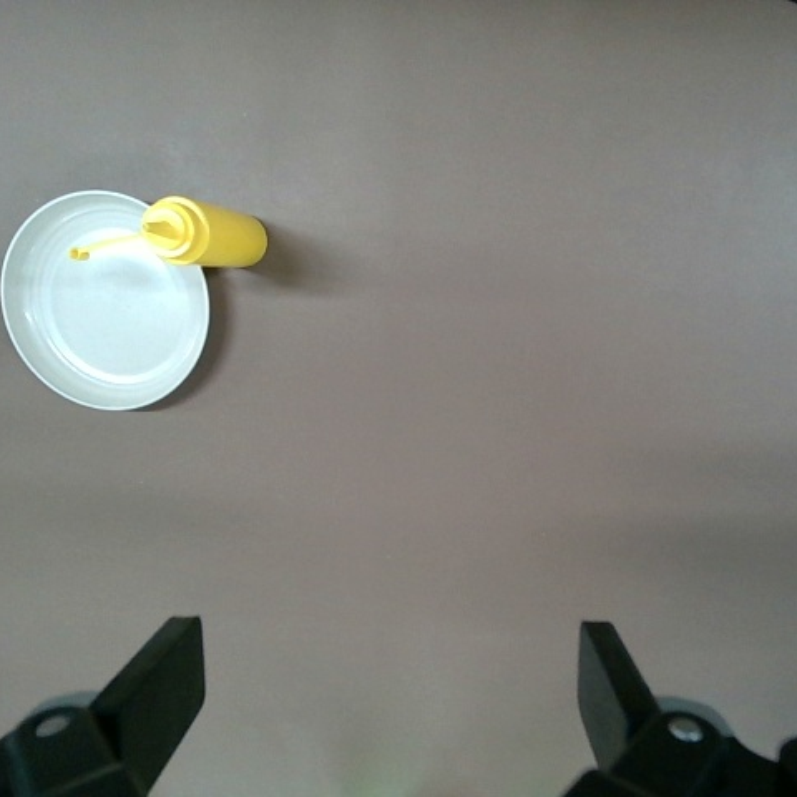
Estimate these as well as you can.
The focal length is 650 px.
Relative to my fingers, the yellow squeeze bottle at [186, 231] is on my left.
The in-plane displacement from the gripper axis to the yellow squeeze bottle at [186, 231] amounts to 16.1 centimetres left and 14.4 centimetres up.
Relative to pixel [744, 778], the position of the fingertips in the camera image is higher.
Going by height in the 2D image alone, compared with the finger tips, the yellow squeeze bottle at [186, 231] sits higher.
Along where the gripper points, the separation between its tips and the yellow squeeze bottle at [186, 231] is 29.9 centimetres.
